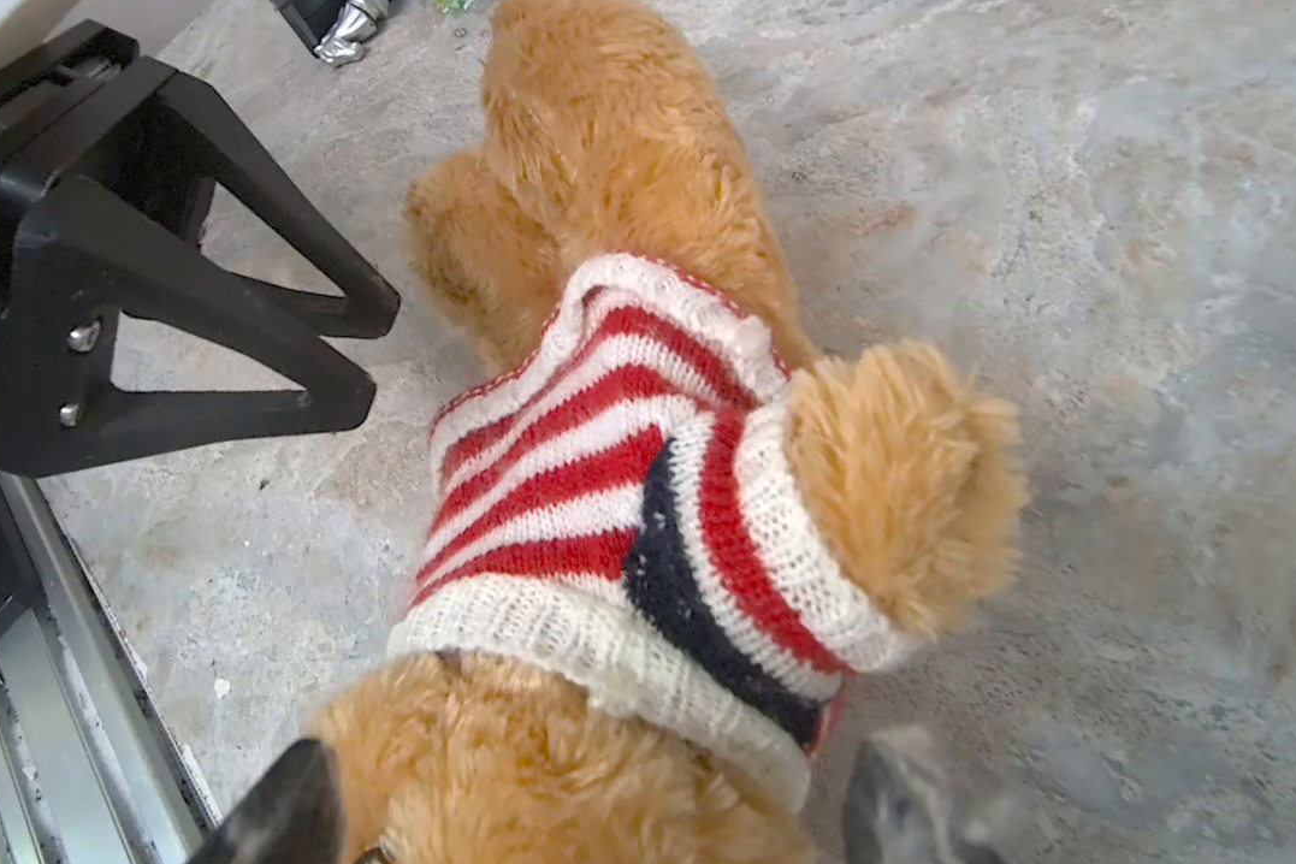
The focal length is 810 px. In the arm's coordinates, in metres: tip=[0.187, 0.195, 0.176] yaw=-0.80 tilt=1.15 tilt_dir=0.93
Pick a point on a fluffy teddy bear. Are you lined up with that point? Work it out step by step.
Fluffy teddy bear: pixel (727, 516)
Where the gripper would land if it went straight down: (679, 846)
Offset right in the picture: about 0.016 m
Offset up in the picture: about 0.045 m
Picture right, in the arm's axes = (cos(yaw), sin(yaw)) = (cos(-0.80), sin(-0.80)) = (0.697, -0.717)
Picture up, in the arm's axes = (-sin(yaw), cos(yaw)) = (0.717, 0.697)
Move = offset right * picture right + offset up * picture up = 0.016 * (0.697, -0.717) + 0.045 * (0.717, 0.697) = (0.043, 0.020) m
Target = tip + move = (0.187, 0.195) + (0.043, 0.020) = (0.230, 0.215) m
Length of the move = sqrt(0.043^2 + 0.020^2) = 0.047 m
Lined up (within 0.02 m)? 0.047 >= 0.02, so no
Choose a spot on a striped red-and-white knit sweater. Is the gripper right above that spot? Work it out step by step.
Striped red-and-white knit sweater: pixel (631, 561)
Where the gripper would land if it went straight down: (679, 846)
Offset right in the picture: about -0.004 m
Offset up in the picture: about 0.043 m
Picture right, in the arm's axes = (cos(yaw), sin(yaw)) = (cos(-0.80), sin(-0.80)) = (0.697, -0.717)
Picture up, in the arm's axes = (-sin(yaw), cos(yaw)) = (0.717, 0.697)
Move = offset right * picture right + offset up * picture up = -0.004 * (0.697, -0.717) + 0.043 * (0.717, 0.697) = (0.028, 0.033) m
Target = tip + move = (0.187, 0.195) + (0.028, 0.033) = (0.215, 0.228) m
Length of the move = sqrt(0.028^2 + 0.033^2) = 0.043 m
Lined up (within 0.02 m)? 0.043 >= 0.02, so no
